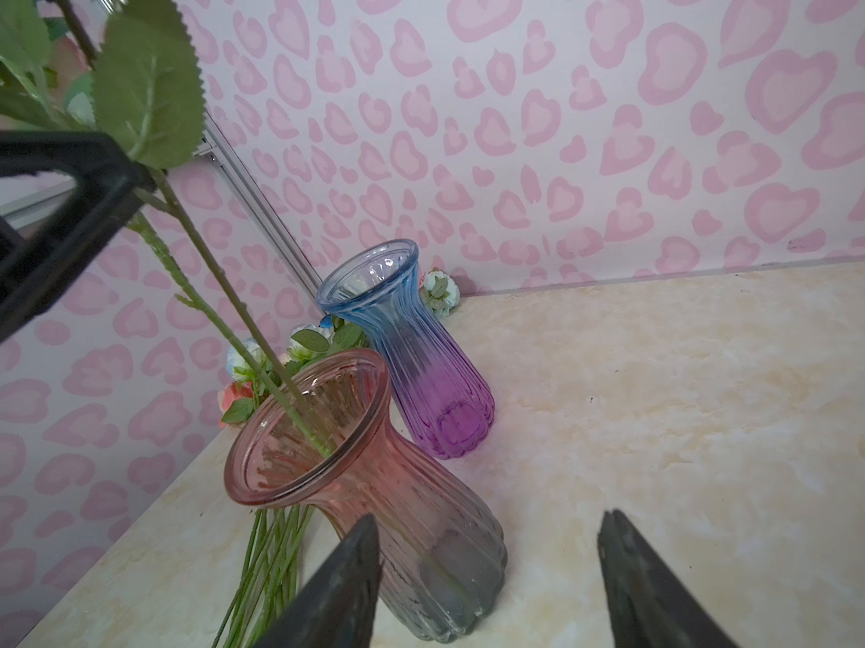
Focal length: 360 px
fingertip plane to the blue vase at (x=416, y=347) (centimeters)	24.4
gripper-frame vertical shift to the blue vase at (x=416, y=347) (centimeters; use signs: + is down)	8.8
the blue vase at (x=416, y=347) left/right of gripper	left
